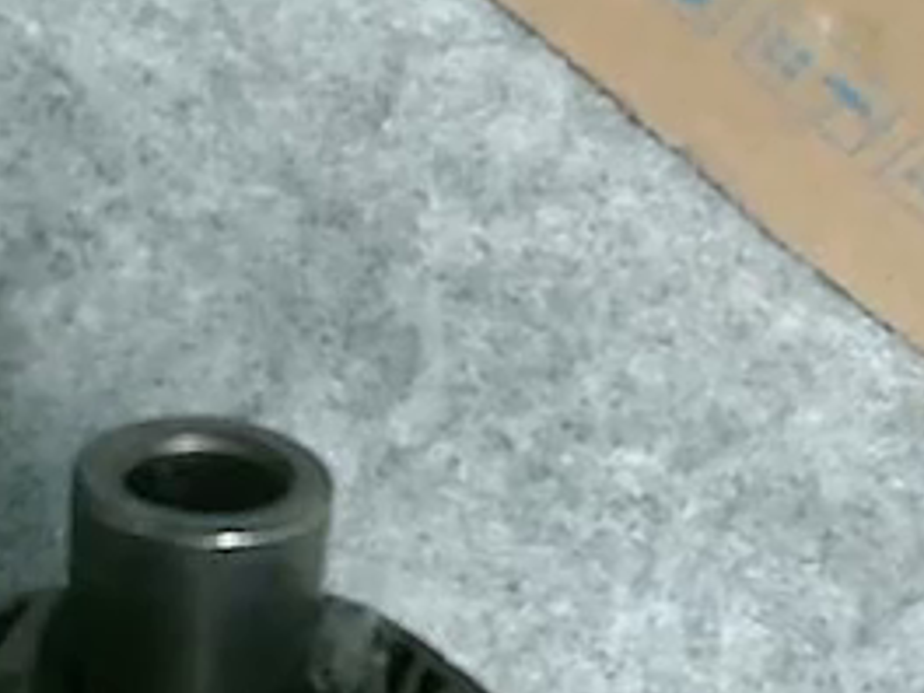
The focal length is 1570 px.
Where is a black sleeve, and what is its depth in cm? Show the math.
Pixel: (201, 554)
Endpoints: (39, 663), (303, 692)
Span in the image = √((303 - 39)² + (692 - 663)²) = 266 px
True span ≈ 2.0 cm
Distance from the camera = focal length × true span / span in the image = 1570 × 2.0 / 266 = 11.8 cm
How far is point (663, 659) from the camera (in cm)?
18.0
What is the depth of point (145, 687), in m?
0.114
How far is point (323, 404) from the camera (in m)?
0.181
